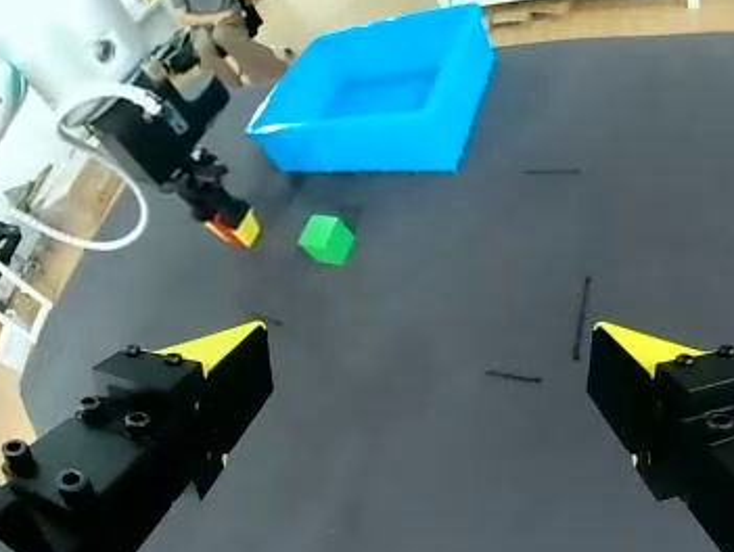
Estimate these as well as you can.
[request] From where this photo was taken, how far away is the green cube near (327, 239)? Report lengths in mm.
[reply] 363 millimetres.
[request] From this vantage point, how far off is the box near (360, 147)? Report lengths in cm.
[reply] 38.2 centimetres.
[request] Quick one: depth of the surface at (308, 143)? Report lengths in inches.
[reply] 16.1 inches.
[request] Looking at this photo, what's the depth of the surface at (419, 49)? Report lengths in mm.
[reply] 433 millimetres.
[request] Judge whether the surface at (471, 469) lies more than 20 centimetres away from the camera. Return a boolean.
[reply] True
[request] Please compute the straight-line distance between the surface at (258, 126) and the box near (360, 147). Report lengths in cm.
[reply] 13.5 centimetres.
